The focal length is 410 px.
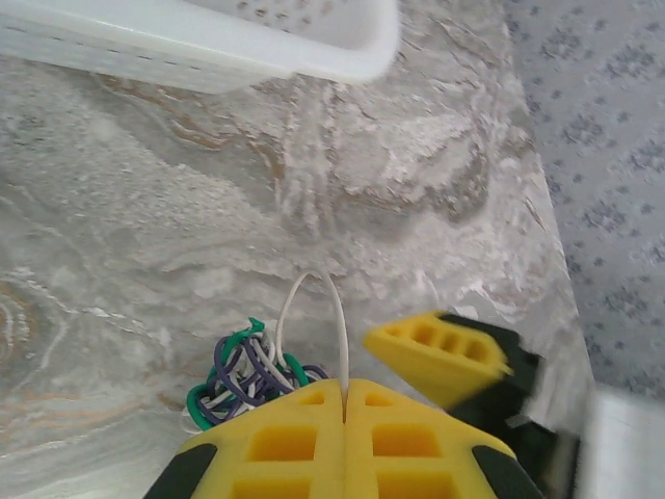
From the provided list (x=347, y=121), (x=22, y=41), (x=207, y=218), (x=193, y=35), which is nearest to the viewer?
(x=193, y=35)

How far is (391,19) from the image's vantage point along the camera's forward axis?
17.8 cm

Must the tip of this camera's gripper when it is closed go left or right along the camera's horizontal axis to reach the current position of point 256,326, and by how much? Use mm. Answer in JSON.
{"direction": "left", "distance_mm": 45}

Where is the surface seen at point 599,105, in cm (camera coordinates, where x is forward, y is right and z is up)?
(50.8, 32.9, 18.2)

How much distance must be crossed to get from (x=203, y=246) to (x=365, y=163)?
143 millimetres

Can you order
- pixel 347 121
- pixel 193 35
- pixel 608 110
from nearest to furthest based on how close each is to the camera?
pixel 193 35, pixel 347 121, pixel 608 110

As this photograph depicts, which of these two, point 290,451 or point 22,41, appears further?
point 22,41

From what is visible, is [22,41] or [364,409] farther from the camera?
[22,41]

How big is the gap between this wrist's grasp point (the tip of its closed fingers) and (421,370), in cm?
11.1

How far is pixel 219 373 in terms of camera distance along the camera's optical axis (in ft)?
0.623

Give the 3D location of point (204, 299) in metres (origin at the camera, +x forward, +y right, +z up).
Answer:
(0.215, -0.070, -0.026)

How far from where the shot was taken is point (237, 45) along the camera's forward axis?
0.128 meters

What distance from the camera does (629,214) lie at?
50.8 cm

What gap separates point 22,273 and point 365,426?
0.558 ft

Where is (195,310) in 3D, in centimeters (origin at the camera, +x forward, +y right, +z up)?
(21.2, -7.4, -3.1)

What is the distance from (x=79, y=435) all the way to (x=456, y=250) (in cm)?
29.9

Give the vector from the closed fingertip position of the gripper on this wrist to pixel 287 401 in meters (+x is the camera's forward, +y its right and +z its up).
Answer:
(-0.014, -0.011, 0.006)

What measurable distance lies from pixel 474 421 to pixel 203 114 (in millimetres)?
220

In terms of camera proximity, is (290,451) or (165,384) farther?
(165,384)

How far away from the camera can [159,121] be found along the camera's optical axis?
8.43 inches

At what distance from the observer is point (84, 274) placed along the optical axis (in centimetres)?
18.2

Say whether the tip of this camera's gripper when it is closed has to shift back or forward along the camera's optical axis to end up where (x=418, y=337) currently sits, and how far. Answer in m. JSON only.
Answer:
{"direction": "forward", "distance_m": 0.102}

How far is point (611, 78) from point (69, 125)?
573mm

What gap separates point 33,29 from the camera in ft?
0.465

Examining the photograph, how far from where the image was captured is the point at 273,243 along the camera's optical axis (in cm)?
24.7

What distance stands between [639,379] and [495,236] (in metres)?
0.330

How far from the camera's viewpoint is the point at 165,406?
19.5cm
